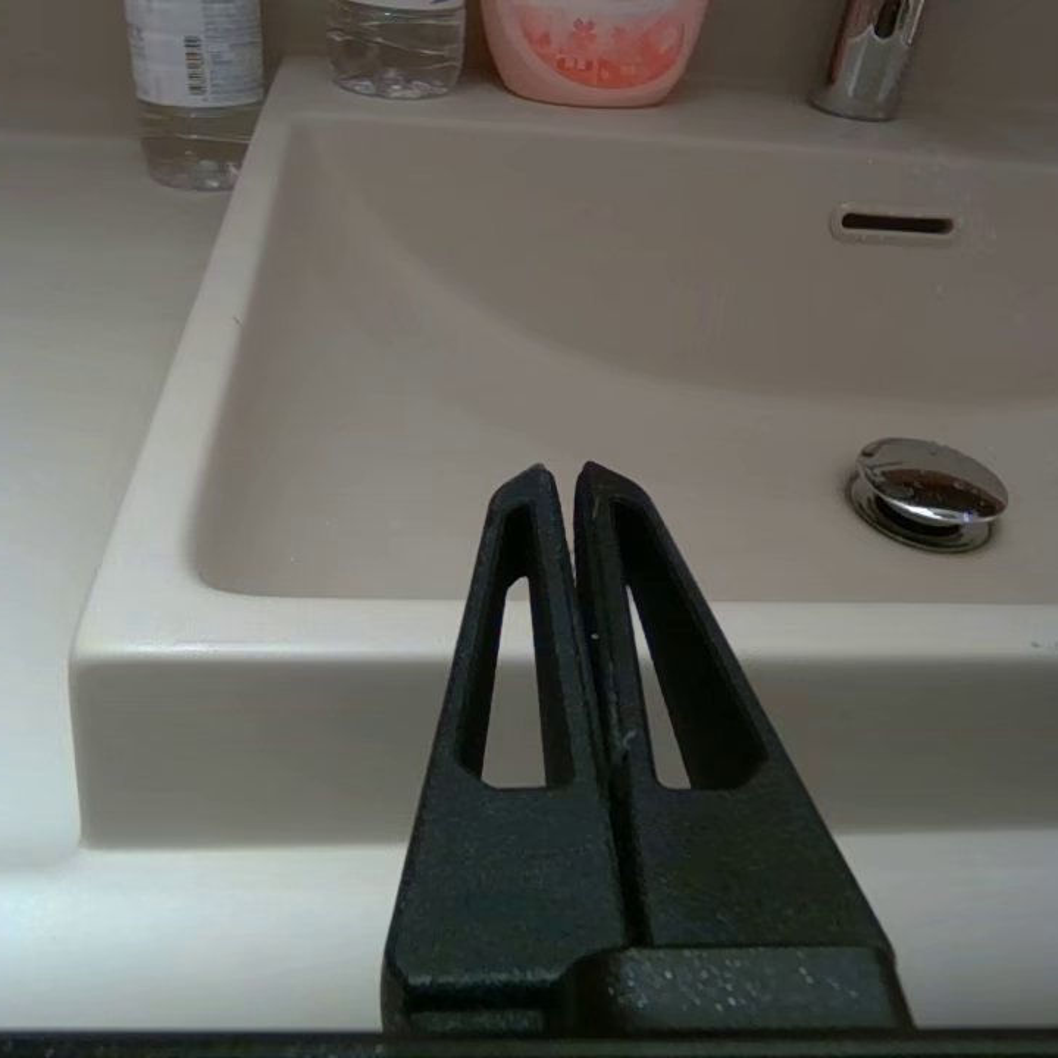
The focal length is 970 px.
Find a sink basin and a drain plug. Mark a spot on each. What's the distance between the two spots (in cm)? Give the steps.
Sink basin: at (723, 284), depth ≈ 46.2 cm
Drain plug: at (926, 494), depth ≈ 41.2 cm
Offset in the image plane ≈ 12.7 cm
Depth offset = 46.2 − 41.2 = 5.0 cm
Total distance = √(offset in the image plane² + depth offset²) = √(12.7² + 5.0²) = 13.6 cm
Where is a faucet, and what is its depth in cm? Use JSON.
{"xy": [861, 90], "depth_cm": 48.1}
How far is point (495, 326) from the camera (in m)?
0.46
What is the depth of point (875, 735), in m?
0.19
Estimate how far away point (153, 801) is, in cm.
18.7
